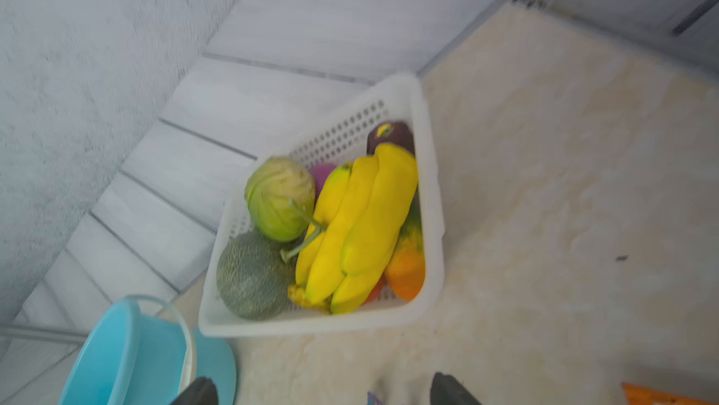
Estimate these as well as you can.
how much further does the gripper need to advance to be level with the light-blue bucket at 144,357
Around 16.2 cm forward.
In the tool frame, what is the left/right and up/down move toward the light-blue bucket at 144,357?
Go 21.4 cm to the left and 19.0 cm down.
